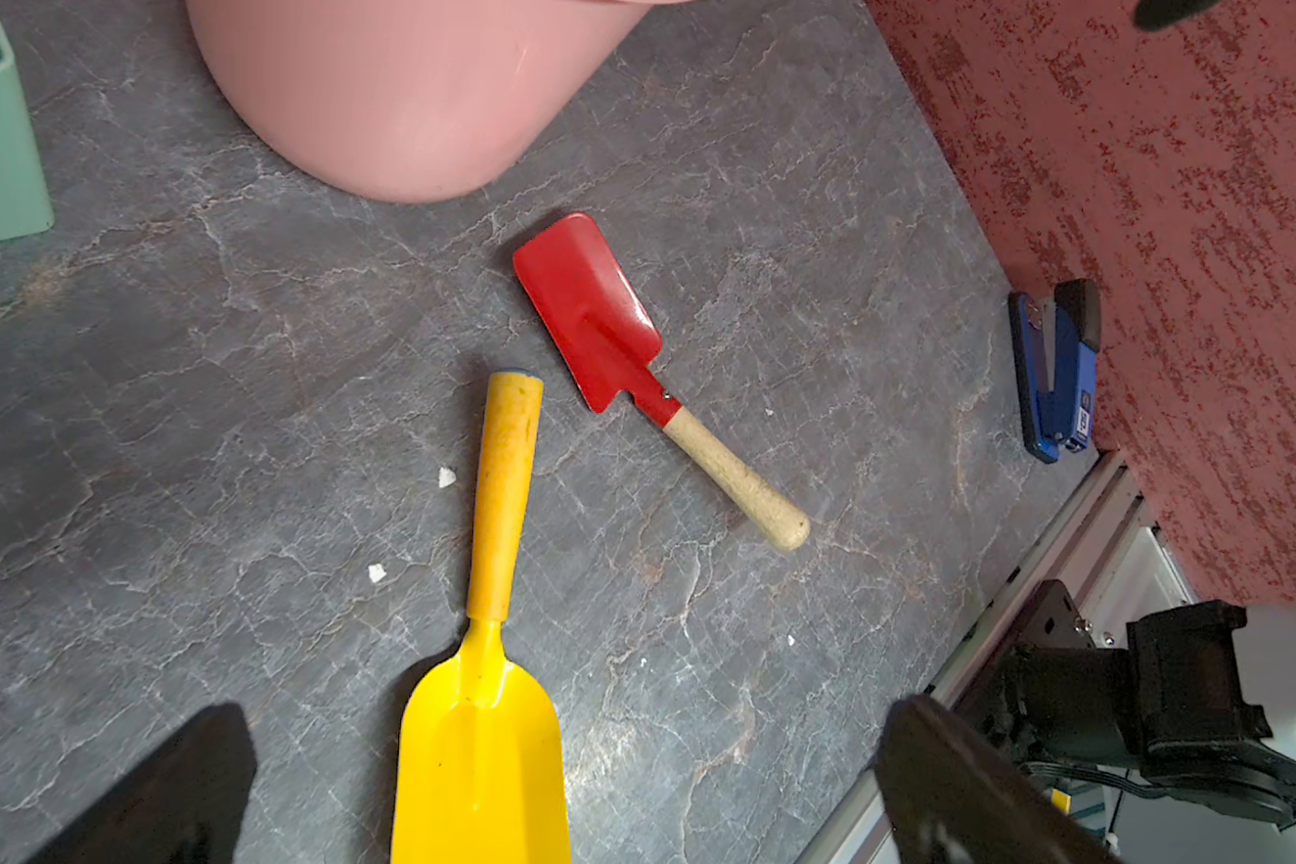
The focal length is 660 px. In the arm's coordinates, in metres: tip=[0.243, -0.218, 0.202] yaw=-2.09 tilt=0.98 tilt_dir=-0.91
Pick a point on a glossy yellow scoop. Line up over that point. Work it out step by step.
Glossy yellow scoop: pixel (484, 741)
Going straight down, the gripper lands at: (316, 688)
Gap right in the image ≈ 0.068 m
Gap up in the image ≈ -0.020 m
Image right, in the arm's axes = (cos(yaw), sin(yaw)) = (cos(-2.09), sin(-2.09)) = (-0.496, -0.868)
Image up, in the arm's axes = (-sin(yaw), cos(yaw)) = (0.868, -0.496)
Move = gap right * image right + gap up * image up = 0.068 * (-0.496, -0.868) + (-0.020) * (0.868, -0.496) = (-0.051, -0.049) m
Goal = tip + move = (0.243, -0.218) + (-0.051, -0.049) = (0.192, -0.267) m
Distance to move = sqrt((-0.051)^2 + (-0.049)^2) = 0.071 m
Lined up before moving (within 0.02 m)? 0.071 >= 0.02, so no
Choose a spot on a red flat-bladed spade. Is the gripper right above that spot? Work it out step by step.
Red flat-bladed spade: pixel (591, 314)
Going straight down, the gripper lands at: (316, 688)
Gap right in the image ≈ 0.122 m
Gap up in the image ≈ 0.175 m
Image right, in the arm's axes = (cos(yaw), sin(yaw)) = (cos(-2.09), sin(-2.09)) = (-0.496, -0.868)
Image up, in the arm's axes = (-sin(yaw), cos(yaw)) = (0.868, -0.496)
Move = gap right * image right + gap up * image up = 0.122 * (-0.496, -0.868) + 0.175 * (0.868, -0.496) = (0.091, -0.193) m
Goal = tip + move = (0.243, -0.218) + (0.091, -0.193) = (0.334, -0.411) m
Distance to move = sqrt(0.091^2 + (-0.193)^2) = 0.213 m
Lined up (within 0.02 m)? 0.213 >= 0.02, so no
